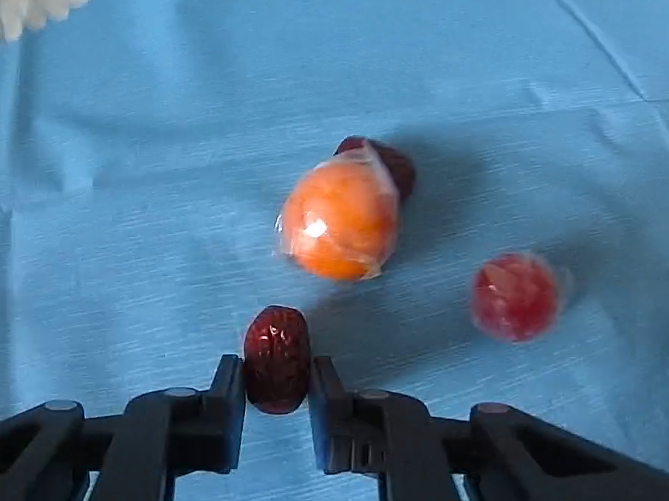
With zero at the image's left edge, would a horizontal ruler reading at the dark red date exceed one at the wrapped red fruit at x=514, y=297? No.
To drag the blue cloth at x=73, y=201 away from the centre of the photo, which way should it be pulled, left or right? Left.
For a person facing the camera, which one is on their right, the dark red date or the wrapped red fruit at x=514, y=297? The dark red date.
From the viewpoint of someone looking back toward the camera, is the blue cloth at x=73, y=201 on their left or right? Right.
